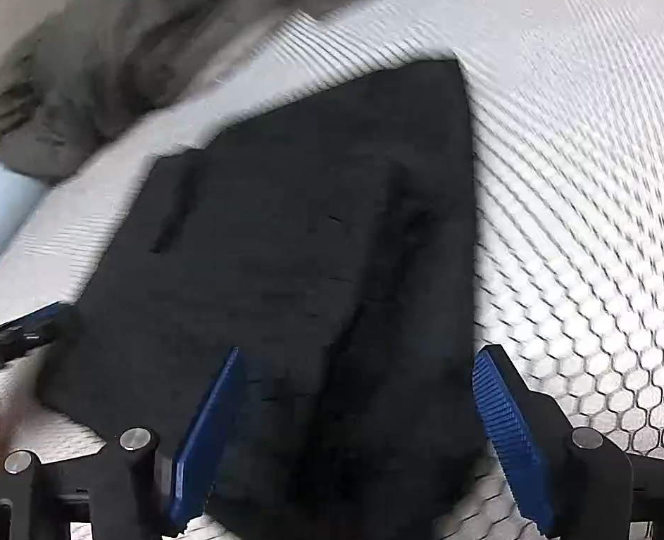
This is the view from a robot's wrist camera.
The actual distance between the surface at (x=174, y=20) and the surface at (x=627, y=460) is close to 0.746 m.
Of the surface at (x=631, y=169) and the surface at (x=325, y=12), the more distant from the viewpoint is the surface at (x=325, y=12).
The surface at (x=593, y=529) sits 0.049 m from the camera.
